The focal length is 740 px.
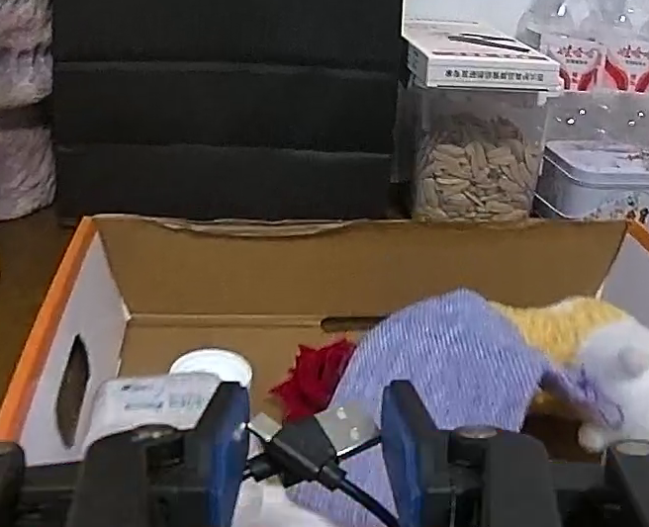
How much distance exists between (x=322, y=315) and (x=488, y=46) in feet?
0.74

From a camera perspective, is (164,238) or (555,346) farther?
(164,238)

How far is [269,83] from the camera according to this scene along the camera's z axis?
51.3 centimetres

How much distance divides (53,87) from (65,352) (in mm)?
268

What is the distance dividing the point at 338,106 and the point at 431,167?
85mm

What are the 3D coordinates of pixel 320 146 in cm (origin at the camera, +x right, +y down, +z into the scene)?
(-0.3, -8.5, 53.4)

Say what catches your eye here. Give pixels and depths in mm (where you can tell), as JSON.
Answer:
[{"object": "black USB cable", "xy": [320, 438]}, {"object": "white container", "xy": [156, 395], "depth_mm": 289}, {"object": "black paper bag", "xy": [232, 8], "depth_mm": 489}, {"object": "purple knitted cloth", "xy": [438, 374], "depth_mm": 288}, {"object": "small tin", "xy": [611, 188], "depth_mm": 548}, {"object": "seed jar", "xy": [478, 166], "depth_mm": 547}]

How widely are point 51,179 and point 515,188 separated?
0.37 metres

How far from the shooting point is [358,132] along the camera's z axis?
1.740ft

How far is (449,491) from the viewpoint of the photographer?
0.334ft

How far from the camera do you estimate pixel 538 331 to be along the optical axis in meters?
0.34

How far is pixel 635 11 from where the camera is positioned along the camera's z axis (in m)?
0.60

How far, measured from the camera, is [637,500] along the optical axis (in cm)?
8.1

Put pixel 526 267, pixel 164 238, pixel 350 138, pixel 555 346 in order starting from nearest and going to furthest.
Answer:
1. pixel 555 346
2. pixel 164 238
3. pixel 526 267
4. pixel 350 138

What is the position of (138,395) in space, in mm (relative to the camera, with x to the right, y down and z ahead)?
(-75, 54, 289)

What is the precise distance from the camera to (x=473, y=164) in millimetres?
545

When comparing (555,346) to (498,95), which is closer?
(555,346)

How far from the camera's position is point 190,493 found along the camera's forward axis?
0.322 ft
